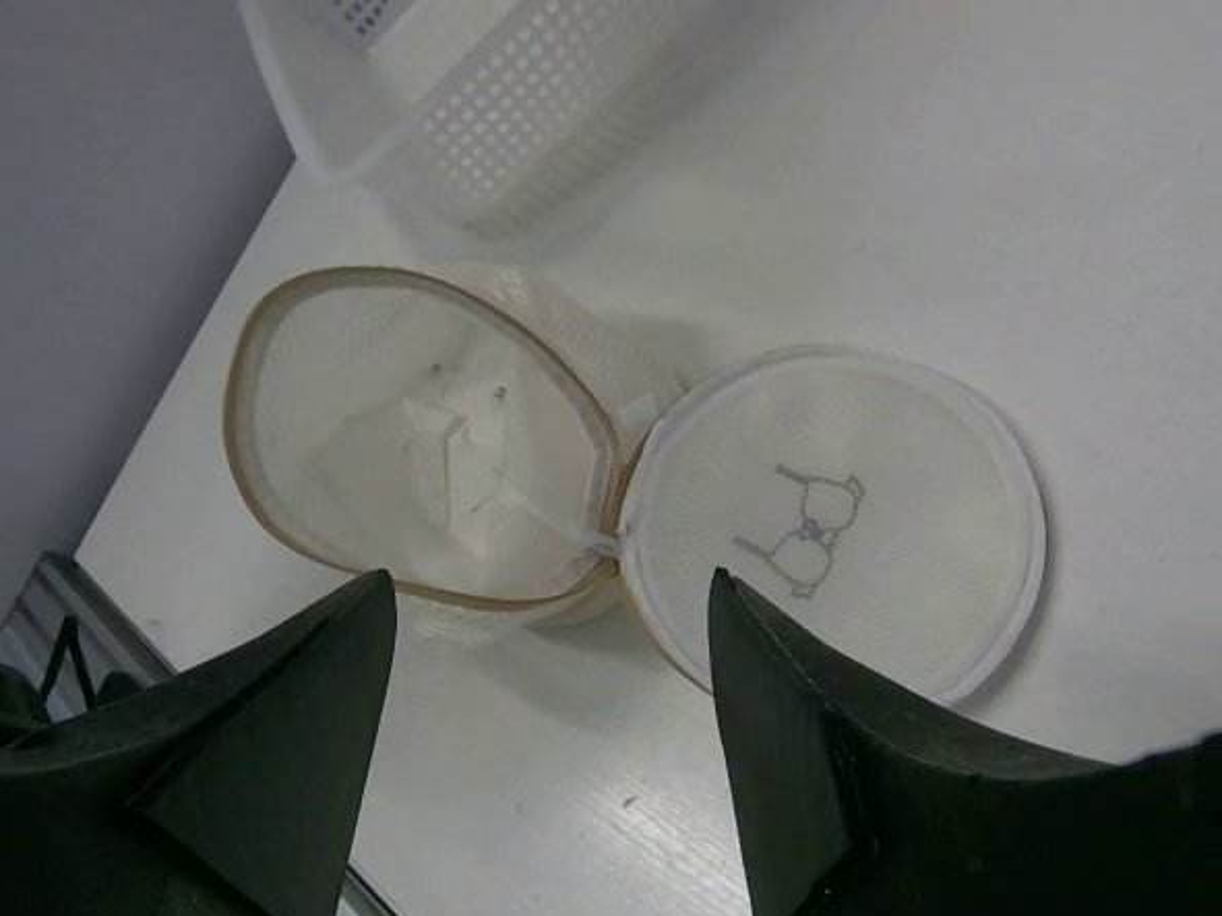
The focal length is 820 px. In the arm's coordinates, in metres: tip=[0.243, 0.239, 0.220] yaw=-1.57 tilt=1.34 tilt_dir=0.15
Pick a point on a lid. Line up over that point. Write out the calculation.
Lid: pixel (857, 484)
Going straight down, the gripper lands at: (862, 730)
Error right in the image: about 0.014 m
Error up in the image: about 0.097 m
Image right, in the arm's axes = (cos(yaw), sin(yaw)) = (cos(-1.57), sin(-1.57)) = (0.001, -1.000)
Image up, in the arm's axes = (-sin(yaw), cos(yaw)) = (1.000, 0.001)
Move = error right * image right + error up * image up = 0.014 * (0.001, -1.000) + 0.097 * (1.000, 0.001) = (0.097, -0.014) m
New position = tip + move = (0.243, 0.239) + (0.097, -0.014) = (0.340, 0.225) m
Length of the move = sqrt(0.097^2 + (-0.014)^2) = 0.098 m
Lined up before moving (within 0.02 m)? 0.098 >= 0.02, so no
